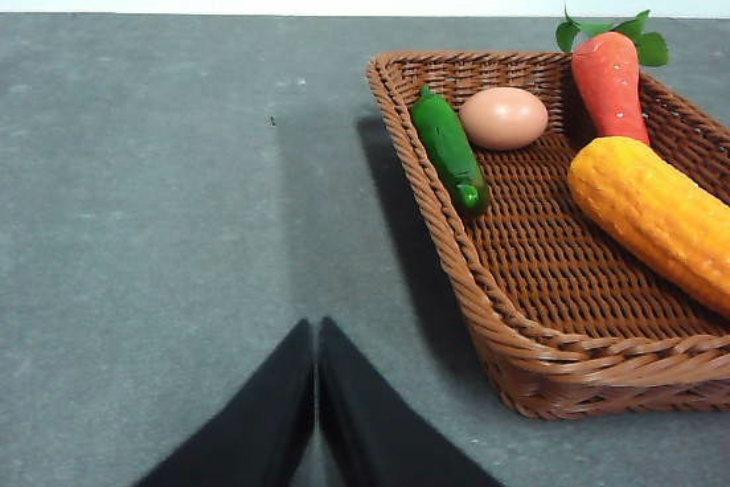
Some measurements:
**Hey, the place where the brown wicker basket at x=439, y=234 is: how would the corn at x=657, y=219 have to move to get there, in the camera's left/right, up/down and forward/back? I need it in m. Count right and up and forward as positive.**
-0.117, -0.004, -0.048

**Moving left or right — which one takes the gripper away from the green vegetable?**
left

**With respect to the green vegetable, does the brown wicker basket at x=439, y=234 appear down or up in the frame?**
down

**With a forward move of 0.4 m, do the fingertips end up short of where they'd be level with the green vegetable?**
no

